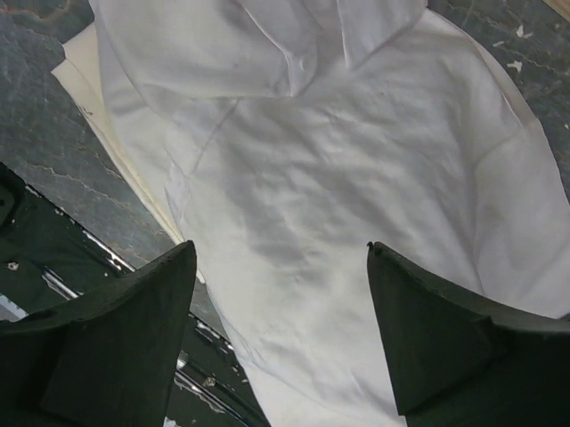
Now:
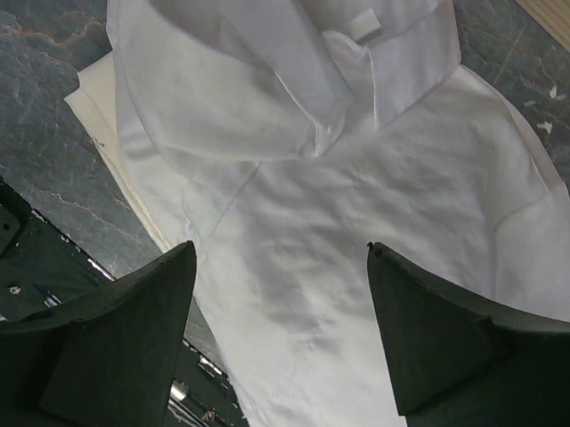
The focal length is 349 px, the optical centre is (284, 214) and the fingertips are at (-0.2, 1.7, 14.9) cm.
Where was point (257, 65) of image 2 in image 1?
[225, 0]
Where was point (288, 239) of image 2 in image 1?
[268, 174]
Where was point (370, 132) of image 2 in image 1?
[342, 72]
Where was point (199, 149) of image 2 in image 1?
[176, 84]
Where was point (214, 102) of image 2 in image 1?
[187, 38]
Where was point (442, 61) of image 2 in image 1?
[409, 2]
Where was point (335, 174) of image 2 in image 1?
[311, 113]
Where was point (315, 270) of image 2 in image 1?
[297, 203]
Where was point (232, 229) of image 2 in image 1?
[213, 164]
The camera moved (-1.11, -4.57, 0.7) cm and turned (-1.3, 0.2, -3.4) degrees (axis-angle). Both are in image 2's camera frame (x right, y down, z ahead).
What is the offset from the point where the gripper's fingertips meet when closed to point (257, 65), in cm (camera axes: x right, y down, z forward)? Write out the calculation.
Same point in image 1: (225, 0)
Lens distortion: small
Corrected for the turn = (225, 0) rotated by (1.3, -0.2, 3.4) degrees = (236, -14)
Disparity in y = -14 - 65 = -79 px
Pixels from centre = -14 - 214 = -228 px
Depth = (focal length × move down - pixels from centre × move ahead) / disparity = (349 × (-4.57) - (-228) × 0.7) / (-79) = (-1594.93 - (-159.6)) / (-79) = -1435.33 / (-79) = 18.2 cm
Right of the camera = (x - centre x) × depth / focal length = (257 - 284) × 18.2 / 349 = -1.4 cm
Down from the camera = (y - centre y) × depth / focal length = (65 - 214) × 18.2 / 349 = -7.8 cm
From the fingertips = (right, down, depth) - fingertips = (-1.4, -7.8, 18.2) - (-0.2, 1.7, 14.9) = (-1.2, -9.5, 3.3) cm
Between the fingers? no
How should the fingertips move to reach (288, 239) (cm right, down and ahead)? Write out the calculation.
Same point in image 1: (268, 174)
Lens distortion: small
Corrected for the turn = (268, 174) rotated by (1.3, -0.2, 3.4) degrees = (269, 165)
Disparity in y = 165 - 239 = -74 px
Pixels from centre = 165 - 214 = -49 px
Depth = (focal length × move down - pixels from centre × move ahead) / disparity = (349 × (-4.57) - (-49) × 0.7) / (-74) = (-1594.93 - (-34.3)) / (-74) = -1560.63 / (-74) = 21.1 cm
Right of the camera = (x - centre x) × depth / focal length = (288 - 284) × 21.1 / 349 = 0.2 cm
Down from the camera = (y - centre y) × depth / focal length = (239 - 214) × 21.1 / 349 = 1.5 cm
From the fingertips = (right, down, depth) - fingertips = (0.2, 1.5, 21.1) - (-0.2, 1.7, 14.9) = (0.4, -0.2, 6.2) cm
Between the fingers? no
